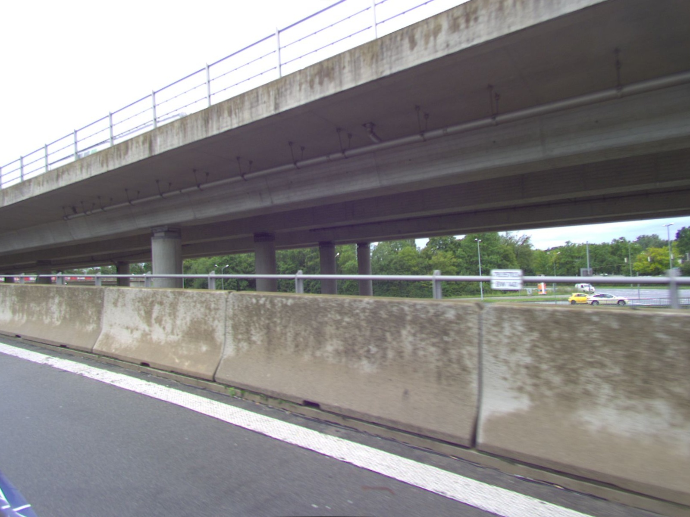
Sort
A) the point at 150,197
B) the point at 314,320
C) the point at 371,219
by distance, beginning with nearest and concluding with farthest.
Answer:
the point at 150,197
the point at 371,219
the point at 314,320

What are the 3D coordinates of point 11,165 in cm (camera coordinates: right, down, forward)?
(-1377, -375, 1721)

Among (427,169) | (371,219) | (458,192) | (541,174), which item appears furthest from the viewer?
(371,219)

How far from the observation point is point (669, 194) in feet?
62.3

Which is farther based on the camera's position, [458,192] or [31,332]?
[458,192]

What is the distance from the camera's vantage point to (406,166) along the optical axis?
11.0 metres

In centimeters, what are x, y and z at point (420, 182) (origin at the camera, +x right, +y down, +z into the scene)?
(196, -193, 1134)

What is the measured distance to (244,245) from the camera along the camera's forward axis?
35.9 metres

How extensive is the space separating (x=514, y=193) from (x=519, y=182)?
42cm

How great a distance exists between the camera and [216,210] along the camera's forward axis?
1517cm

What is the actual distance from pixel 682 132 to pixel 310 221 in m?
16.1

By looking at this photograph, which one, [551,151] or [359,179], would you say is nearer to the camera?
[551,151]

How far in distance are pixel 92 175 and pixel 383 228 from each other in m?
18.8

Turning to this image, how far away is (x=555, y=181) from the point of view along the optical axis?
1586cm

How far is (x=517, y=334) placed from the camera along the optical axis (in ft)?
121

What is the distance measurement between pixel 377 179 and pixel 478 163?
2632mm

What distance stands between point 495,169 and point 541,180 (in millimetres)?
6956

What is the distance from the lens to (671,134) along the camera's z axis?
819 cm

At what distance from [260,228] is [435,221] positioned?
10.6 m

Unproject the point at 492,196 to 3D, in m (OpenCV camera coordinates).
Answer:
(5.75, -2.37, 17.07)

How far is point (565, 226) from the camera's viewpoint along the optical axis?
30.4 m

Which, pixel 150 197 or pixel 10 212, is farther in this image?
pixel 10 212

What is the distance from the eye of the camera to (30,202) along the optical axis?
15.9m
